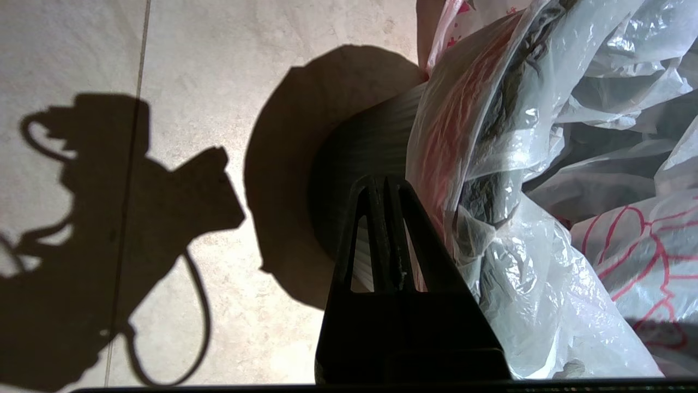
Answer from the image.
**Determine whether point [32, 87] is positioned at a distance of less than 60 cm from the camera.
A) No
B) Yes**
B)

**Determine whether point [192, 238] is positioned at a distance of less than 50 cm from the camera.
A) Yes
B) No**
A)

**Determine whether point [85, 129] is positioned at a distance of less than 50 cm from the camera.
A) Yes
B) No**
A)

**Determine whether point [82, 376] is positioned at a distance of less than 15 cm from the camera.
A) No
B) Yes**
A)

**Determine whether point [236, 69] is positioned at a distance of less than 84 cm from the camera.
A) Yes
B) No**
A)

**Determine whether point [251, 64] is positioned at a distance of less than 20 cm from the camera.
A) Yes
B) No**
B)

